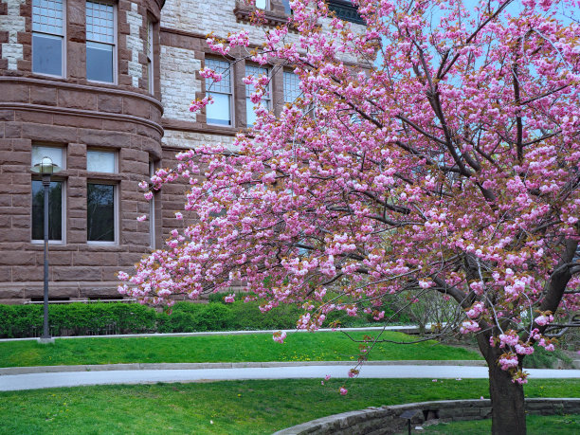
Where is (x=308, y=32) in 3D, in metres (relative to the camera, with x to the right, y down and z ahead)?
(0.28, -2.82, 10.08)

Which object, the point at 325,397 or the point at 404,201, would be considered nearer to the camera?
the point at 404,201

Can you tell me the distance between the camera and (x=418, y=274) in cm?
832

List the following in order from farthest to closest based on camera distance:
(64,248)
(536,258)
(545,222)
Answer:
(64,248) → (545,222) → (536,258)

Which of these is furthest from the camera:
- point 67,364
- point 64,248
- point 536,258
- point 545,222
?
point 64,248

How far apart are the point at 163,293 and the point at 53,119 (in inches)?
423

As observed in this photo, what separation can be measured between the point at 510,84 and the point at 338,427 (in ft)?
19.4

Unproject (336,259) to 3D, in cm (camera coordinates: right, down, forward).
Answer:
(66, 59, 928)

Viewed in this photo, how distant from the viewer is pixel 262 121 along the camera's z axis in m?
10.9

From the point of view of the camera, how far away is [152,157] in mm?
21109

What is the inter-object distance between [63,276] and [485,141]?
12.5m

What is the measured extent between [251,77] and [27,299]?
1054 centimetres

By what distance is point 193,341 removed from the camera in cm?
1627

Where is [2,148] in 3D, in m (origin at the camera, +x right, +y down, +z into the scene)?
(-7.75, -1.86, 17.77)

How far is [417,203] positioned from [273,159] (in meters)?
2.08

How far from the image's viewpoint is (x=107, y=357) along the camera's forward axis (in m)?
14.1

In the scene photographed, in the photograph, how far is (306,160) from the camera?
33.1ft

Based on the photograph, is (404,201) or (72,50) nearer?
(404,201)

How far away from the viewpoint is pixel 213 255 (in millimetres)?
9945

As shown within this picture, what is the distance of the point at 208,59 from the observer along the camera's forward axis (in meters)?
24.4

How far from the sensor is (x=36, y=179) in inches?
727

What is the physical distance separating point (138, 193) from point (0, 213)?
12.6ft

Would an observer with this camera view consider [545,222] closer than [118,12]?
Yes
